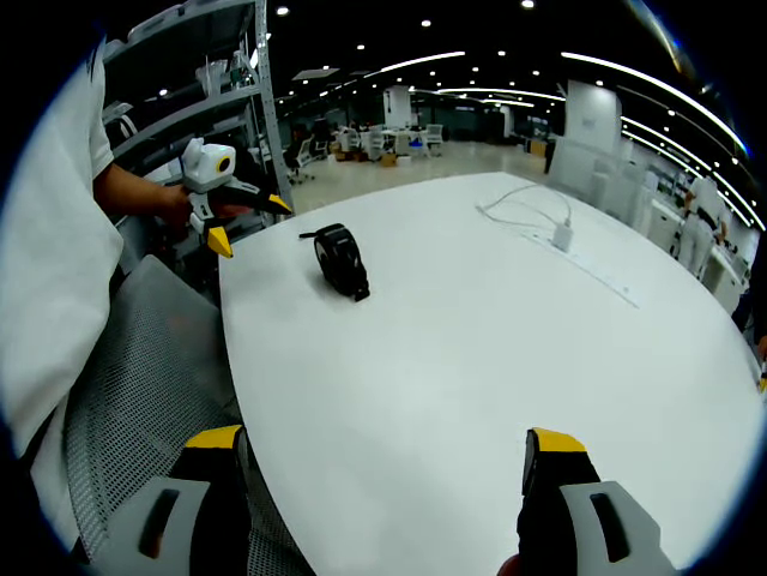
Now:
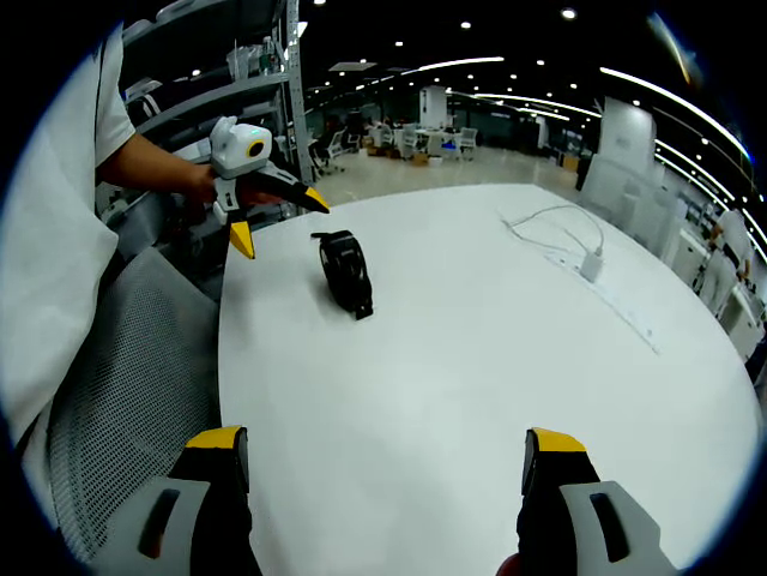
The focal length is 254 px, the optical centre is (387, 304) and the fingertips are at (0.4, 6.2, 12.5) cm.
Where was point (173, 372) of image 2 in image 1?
[183, 371]
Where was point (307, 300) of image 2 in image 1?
[306, 290]
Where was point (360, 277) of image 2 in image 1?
[355, 264]
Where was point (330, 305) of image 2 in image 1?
[328, 292]
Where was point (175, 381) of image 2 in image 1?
[186, 379]
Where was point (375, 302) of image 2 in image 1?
[371, 286]
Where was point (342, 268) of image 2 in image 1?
[339, 255]
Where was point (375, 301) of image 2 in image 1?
[371, 285]
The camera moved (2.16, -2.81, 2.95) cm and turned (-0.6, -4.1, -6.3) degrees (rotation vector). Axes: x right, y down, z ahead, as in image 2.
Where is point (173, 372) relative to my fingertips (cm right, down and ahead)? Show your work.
Match in image 1: (183, 371)
Lens distortion: too large to triangulate
Depth by eye ≈ 21.1 cm
Right of the camera ≈ -25.1 cm
Down from the camera ≈ 7.9 cm
Offset = (right, down, depth) − fingertips = (-25.1, 7.9, 21.1) − (0.4, 6.2, 12.5) = (-25.5, 1.7, 8.6) cm
Between the fingers? no
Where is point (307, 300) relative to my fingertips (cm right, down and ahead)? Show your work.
Match in image 1: (306, 290)
Lens distortion: small
Without the rotation = (306, 290) rotated by (0.6, 4.1, 6.3) degrees = (328, 280)
Shift in x = 328 − 307 = 21 px
Pixels from centre = 328 − 387 = -59 px
Depth = (focal length × move right − pixels from centre × move ahead) ÷ shift = (254 × 2.16 − (-59) × 2.95) ÷ 21 = (548.64 − (-174.05)) ÷ 21 = 722.69 ÷ 21 = 34.4 cm
Right of the camera ≈ -11.2 cm
Down from the camera ≈ -0.6 cm
Offset = (right, down, depth) − fingertips = (-11.2, -0.6, 34.4) − (0.4, 6.2, 12.5) = (-11.6, -6.8, 21.9) cm
Between the fingers? no
